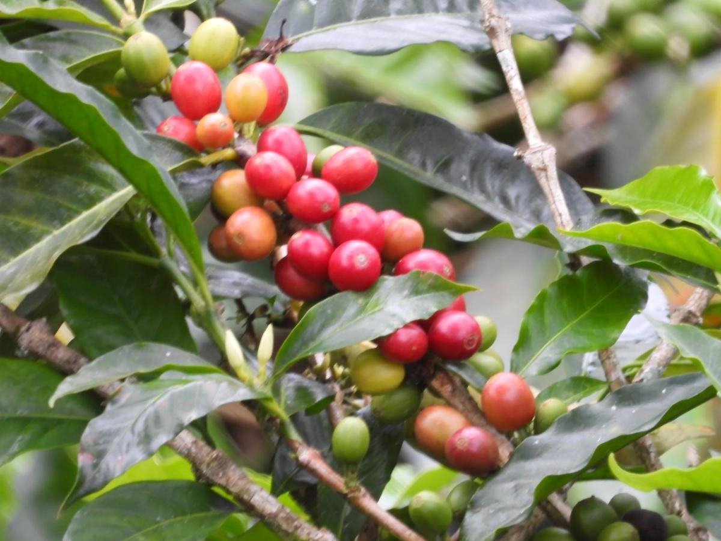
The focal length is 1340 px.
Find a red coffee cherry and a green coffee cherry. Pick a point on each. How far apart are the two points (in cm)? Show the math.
Red coffee cherry: at (273, 89), depth ≈ 36.5 cm
Green coffee cherry: at (145, 58), depth ≈ 35.0 cm
Difference in the image plane ≈ 3.3 cm
Depth difference = 36.5 − 35.0 = 1.5 cm
Distance = √(difference in the image plane² + depth difference²) = √(3.3² + 1.5²) = 3.6 cm
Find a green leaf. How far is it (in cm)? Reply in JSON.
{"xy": [367, 314], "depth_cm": 33.0}
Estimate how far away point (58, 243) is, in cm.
33.3
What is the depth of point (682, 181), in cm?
35.1
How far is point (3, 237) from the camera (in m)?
0.33
